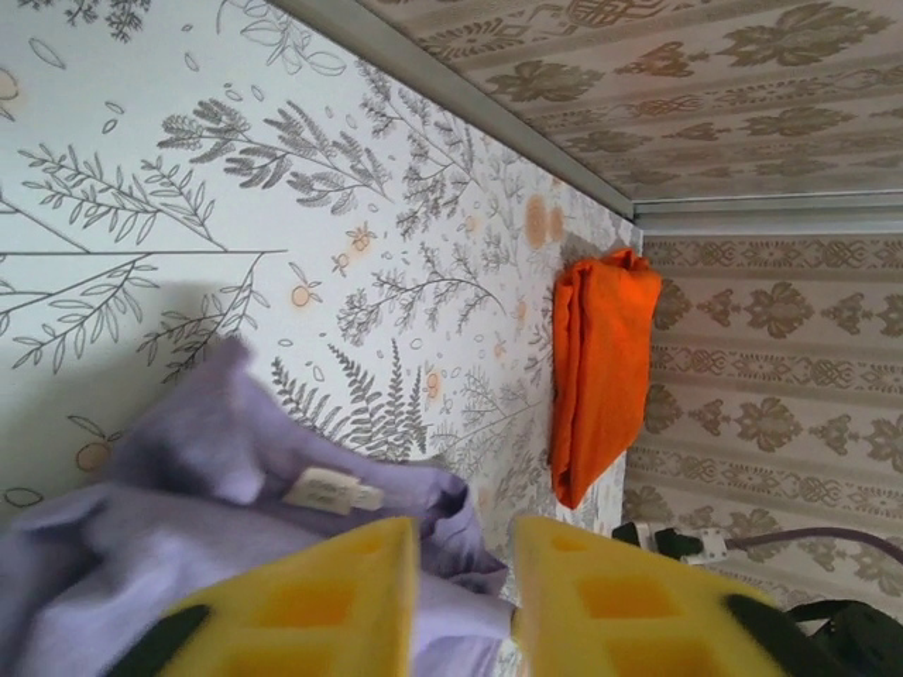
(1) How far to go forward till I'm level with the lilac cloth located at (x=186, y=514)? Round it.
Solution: Around 5 centimeters forward.
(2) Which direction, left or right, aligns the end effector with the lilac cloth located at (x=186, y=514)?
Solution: left
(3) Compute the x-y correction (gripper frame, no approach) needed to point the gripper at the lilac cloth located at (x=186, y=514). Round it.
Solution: You'd move 8 centimeters left and 4 centimeters down.
